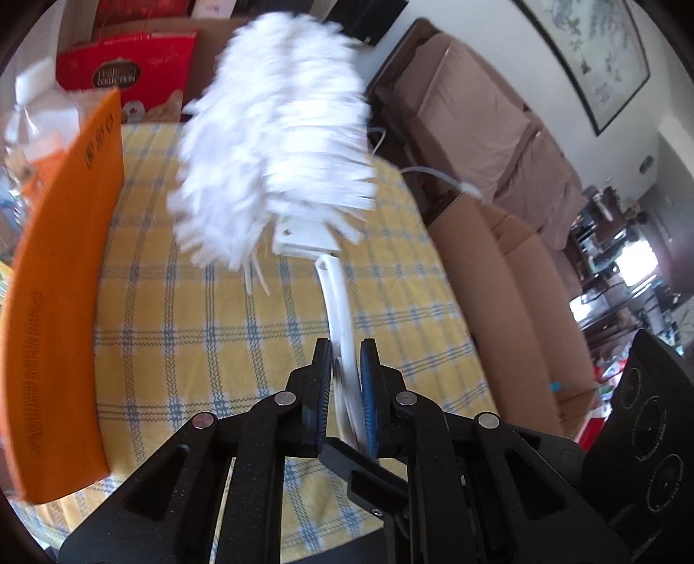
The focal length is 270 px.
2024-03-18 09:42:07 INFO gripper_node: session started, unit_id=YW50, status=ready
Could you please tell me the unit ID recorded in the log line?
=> YW50
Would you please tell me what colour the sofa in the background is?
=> The sofa is brown.
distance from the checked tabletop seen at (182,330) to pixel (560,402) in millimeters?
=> 547
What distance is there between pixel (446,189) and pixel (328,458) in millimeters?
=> 514
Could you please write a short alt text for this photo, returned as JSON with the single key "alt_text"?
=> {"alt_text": "A black gripper holds a fluffy duster by its handle over a table with a checked cloth, with an open cardboard box and a sofa nearby."}
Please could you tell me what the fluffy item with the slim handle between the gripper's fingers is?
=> It is a duster.
